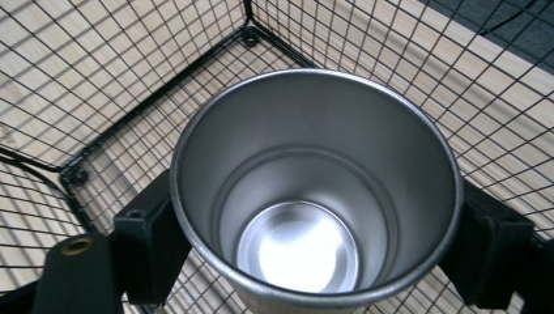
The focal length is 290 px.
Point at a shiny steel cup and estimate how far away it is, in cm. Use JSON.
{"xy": [316, 183], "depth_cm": 13.0}
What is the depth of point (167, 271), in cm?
7.2
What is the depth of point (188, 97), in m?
0.23
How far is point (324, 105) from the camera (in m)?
0.10
